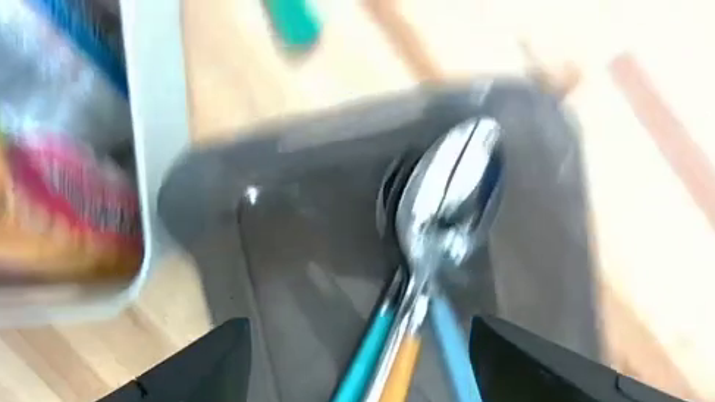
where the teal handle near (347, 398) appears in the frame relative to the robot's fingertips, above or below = Below
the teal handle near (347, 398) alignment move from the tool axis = Left: 0 inches, then down: 4 inches
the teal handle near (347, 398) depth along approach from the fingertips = 4 inches
